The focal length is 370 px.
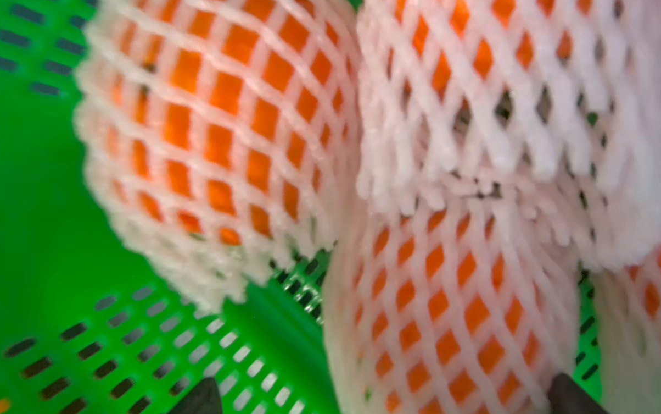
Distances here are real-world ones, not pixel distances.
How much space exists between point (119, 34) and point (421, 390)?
3.93 inches

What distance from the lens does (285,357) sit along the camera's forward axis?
0.148 meters

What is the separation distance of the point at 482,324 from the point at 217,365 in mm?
94

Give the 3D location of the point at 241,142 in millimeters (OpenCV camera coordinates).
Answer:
(-18, -13, 82)

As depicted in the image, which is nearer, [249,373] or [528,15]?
[528,15]

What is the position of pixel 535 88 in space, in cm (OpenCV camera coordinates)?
(3.9, -2.1, 6.4)

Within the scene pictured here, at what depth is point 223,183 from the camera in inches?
3.36

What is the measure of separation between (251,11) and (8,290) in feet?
0.309

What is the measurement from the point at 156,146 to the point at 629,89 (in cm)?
9.6

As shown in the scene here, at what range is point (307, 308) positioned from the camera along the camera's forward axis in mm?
153

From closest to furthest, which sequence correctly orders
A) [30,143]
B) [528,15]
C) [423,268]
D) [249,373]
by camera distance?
[528,15] < [423,268] < [30,143] < [249,373]

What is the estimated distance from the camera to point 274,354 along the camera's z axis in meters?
0.147

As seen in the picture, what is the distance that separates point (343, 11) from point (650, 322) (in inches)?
4.20

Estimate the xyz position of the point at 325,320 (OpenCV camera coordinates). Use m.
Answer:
(0.000, 0.030, 0.108)

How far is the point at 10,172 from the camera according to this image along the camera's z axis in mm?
109

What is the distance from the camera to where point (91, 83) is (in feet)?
0.285

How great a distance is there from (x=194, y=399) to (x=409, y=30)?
8.7cm

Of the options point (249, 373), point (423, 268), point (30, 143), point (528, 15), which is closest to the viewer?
point (528, 15)

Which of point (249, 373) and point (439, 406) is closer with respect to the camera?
point (439, 406)

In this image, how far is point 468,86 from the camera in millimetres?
68

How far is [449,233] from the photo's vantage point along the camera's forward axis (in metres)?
0.081

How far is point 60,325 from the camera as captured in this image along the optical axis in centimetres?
11.5

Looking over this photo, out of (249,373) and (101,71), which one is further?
(249,373)
